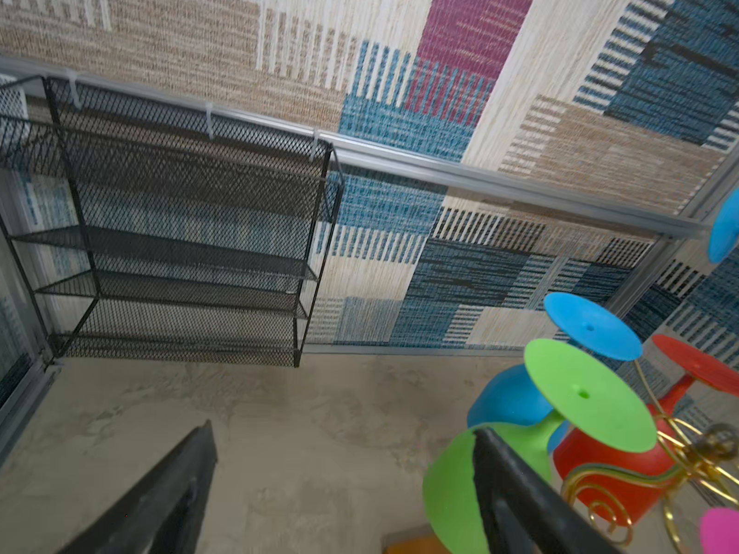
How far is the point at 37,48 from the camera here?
30.5cm

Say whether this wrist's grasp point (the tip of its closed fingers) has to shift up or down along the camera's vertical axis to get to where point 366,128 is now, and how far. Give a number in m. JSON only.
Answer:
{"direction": "up", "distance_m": 0.254}

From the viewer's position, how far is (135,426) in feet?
1.375

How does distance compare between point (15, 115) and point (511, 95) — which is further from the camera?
point (511, 95)

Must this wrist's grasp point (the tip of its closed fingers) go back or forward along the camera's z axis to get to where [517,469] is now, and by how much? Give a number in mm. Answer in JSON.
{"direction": "back", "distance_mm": 18}

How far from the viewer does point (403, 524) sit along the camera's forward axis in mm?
439

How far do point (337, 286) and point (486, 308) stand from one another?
1.215 feet

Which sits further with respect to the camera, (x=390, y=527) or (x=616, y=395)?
(x=390, y=527)

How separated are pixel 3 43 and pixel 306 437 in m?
0.592

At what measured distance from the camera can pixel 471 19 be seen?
406 mm

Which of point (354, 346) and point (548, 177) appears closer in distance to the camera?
point (548, 177)

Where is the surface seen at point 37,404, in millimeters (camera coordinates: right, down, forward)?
(-469, 169, 401)

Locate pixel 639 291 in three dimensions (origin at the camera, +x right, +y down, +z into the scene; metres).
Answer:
(0.638, 0.031, 0.803)

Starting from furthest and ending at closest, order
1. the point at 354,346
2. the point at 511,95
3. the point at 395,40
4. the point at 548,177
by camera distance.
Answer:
the point at 354,346
the point at 548,177
the point at 511,95
the point at 395,40

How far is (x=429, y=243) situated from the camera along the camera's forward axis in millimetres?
612

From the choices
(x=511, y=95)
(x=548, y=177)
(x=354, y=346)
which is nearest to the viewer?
(x=511, y=95)

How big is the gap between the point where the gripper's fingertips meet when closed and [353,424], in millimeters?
471

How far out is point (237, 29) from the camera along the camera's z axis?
346 millimetres

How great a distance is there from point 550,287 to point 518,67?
48.8cm

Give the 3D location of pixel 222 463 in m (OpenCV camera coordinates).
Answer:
(-0.205, 0.242, 0.421)

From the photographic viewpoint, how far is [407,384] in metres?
0.634

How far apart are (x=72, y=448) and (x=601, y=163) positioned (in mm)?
928

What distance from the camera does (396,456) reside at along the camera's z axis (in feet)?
1.677

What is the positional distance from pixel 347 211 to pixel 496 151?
0.266 m

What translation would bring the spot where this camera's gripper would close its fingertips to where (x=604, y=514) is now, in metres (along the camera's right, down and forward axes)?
(0.215, 0.148, 0.206)

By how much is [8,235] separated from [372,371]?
55.4 centimetres

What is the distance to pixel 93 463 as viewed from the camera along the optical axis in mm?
372
